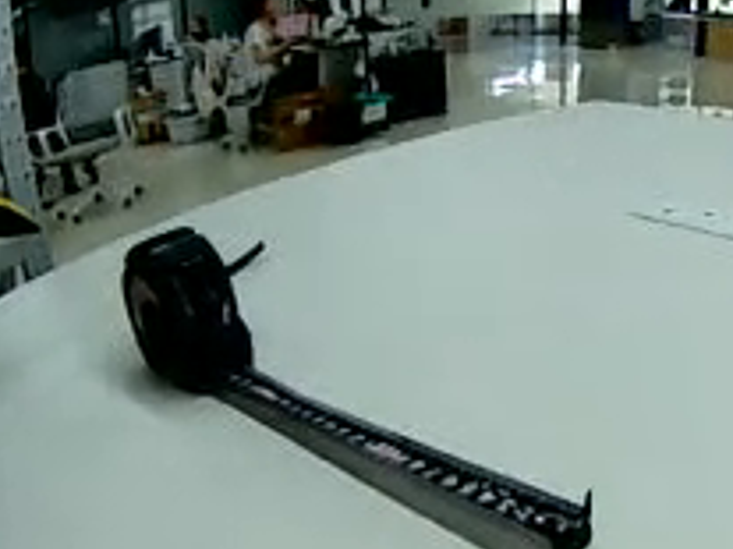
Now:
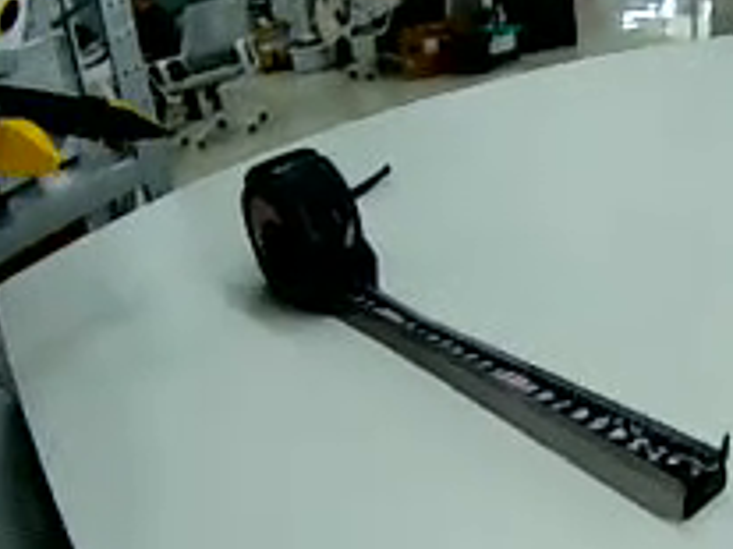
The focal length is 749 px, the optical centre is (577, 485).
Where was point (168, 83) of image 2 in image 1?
[46, 154]
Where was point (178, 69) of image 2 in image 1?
[57, 139]
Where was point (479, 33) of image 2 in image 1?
[351, 103]
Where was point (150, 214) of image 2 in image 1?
[30, 293]
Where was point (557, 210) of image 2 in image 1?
[426, 283]
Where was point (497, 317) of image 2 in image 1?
[370, 391]
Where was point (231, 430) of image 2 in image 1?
[119, 509]
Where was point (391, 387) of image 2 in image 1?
[270, 464]
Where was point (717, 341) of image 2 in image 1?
[582, 406]
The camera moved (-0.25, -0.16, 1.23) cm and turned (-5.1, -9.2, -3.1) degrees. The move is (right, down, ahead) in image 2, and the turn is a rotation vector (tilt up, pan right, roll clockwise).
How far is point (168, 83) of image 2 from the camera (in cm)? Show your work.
In image 1: (46, 154)
Lens distortion: too large to triangulate
Depth by eye: about 340.6 cm
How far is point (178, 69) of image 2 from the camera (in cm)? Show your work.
In image 1: (57, 139)
Lens distortion: too large to triangulate
Depth by eye: about 346.2 cm
